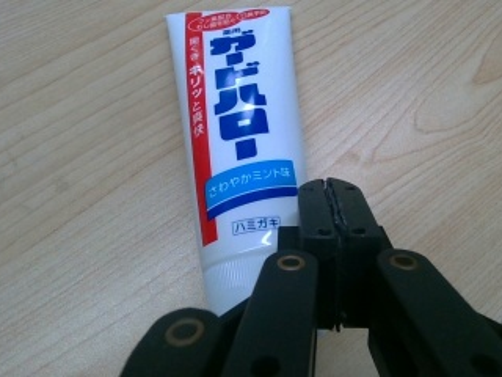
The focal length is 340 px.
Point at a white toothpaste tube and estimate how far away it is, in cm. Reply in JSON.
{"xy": [231, 44], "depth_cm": 14.7}
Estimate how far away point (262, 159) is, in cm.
11.6
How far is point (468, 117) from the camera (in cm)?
16.4
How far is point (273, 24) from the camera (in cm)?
15.7
